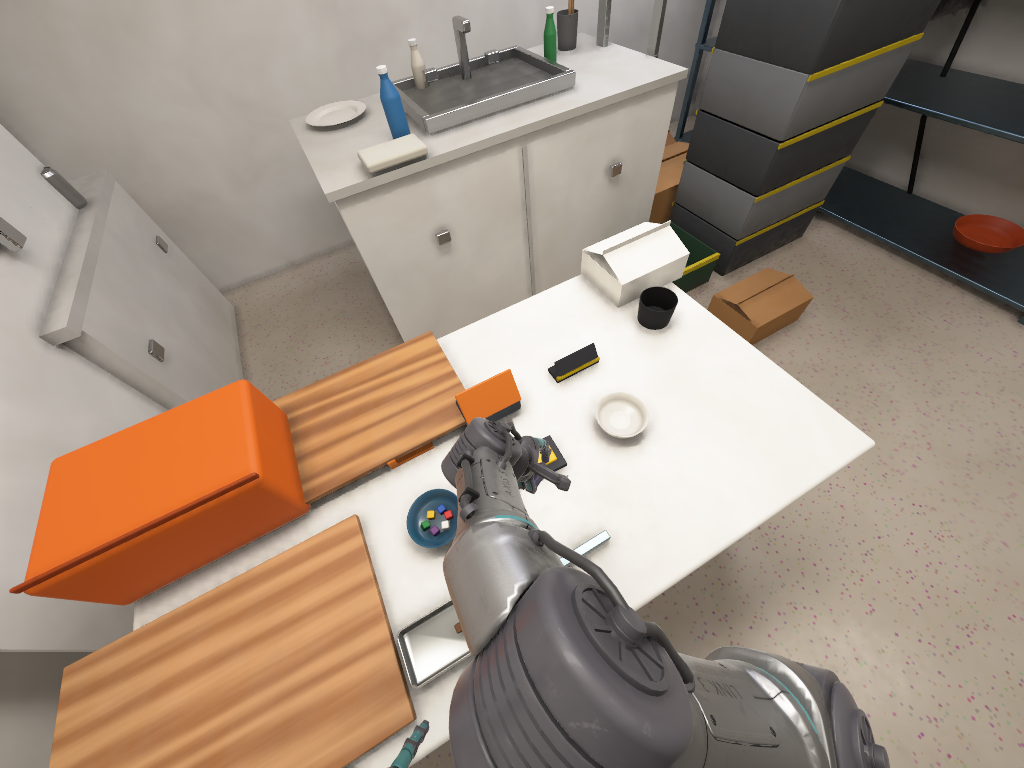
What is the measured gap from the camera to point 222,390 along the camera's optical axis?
2.493 feet

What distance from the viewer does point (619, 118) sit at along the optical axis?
1.608 m

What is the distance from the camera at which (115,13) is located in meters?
1.543

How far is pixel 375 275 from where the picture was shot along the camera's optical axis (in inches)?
62.14

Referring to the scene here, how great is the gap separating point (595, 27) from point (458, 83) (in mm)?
1420

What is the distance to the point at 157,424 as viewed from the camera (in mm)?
727

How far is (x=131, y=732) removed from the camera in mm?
591

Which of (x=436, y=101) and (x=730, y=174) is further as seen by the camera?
(x=730, y=174)

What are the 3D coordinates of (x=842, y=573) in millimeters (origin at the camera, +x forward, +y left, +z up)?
(1262, -1092, -626)

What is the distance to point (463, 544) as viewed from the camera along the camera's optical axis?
22.0 cm

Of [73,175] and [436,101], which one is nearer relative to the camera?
[436,101]

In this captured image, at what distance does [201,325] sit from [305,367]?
490mm

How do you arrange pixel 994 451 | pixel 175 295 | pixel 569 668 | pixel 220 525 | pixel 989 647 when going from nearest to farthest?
pixel 569 668 < pixel 220 525 < pixel 989 647 < pixel 994 451 < pixel 175 295

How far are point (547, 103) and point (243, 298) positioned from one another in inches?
83.46

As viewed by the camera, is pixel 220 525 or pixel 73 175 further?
pixel 73 175

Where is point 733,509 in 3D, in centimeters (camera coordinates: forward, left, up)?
(71.0, -41.2, -23.3)

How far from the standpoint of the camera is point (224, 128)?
6.342 feet

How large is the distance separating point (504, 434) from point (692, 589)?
50.01 inches

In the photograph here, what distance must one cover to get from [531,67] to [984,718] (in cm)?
270.2

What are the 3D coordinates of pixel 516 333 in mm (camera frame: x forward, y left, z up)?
(1015, -12, 134)

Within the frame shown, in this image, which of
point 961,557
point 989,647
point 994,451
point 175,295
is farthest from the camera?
point 175,295

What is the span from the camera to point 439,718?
0.579 metres

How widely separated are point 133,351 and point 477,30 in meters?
2.331
